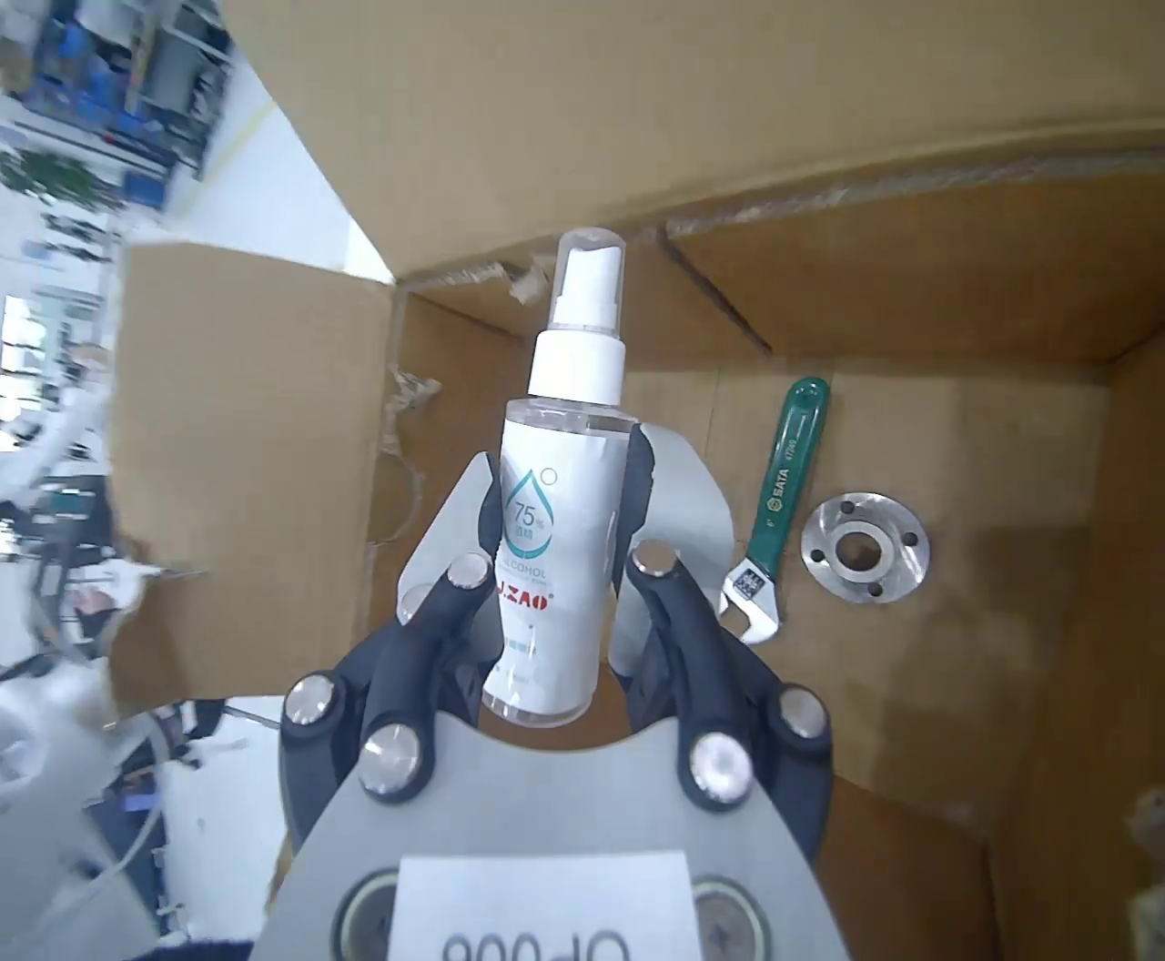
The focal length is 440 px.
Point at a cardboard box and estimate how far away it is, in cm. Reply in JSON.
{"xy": [916, 205], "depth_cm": 11.0}
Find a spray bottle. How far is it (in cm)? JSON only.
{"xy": [564, 439], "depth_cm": 11.3}
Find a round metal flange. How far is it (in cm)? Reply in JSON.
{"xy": [863, 545], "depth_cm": 21.3}
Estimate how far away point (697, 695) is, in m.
0.065
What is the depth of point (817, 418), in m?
0.229
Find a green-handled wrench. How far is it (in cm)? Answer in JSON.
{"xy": [750, 585], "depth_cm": 24.3}
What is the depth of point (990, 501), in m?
0.187
